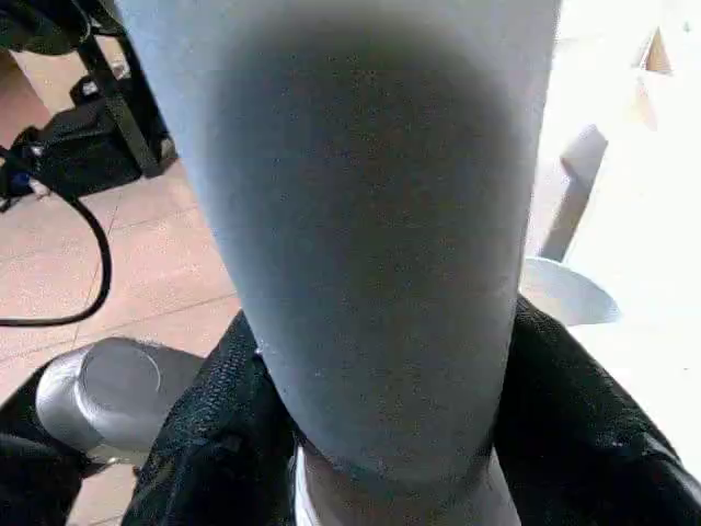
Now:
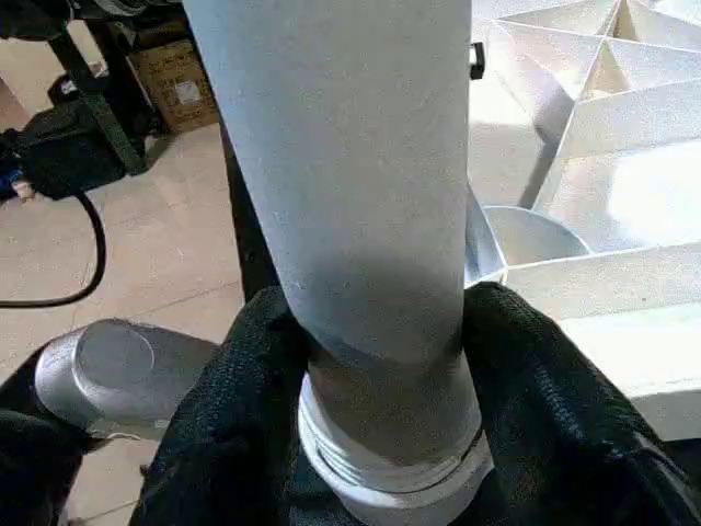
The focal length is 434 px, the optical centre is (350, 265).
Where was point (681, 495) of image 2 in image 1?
on the gripper
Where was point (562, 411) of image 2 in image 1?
on the gripper
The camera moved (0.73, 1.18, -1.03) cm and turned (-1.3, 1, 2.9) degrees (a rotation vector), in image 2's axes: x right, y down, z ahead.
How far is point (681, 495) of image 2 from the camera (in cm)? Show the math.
Same point in image 1: it moves with the camera, so can't triangulate
Depth: about 5.3 cm
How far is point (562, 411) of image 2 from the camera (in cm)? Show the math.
Same point in image 1: it moves with the camera, so can't triangulate
Depth: about 6.8 cm
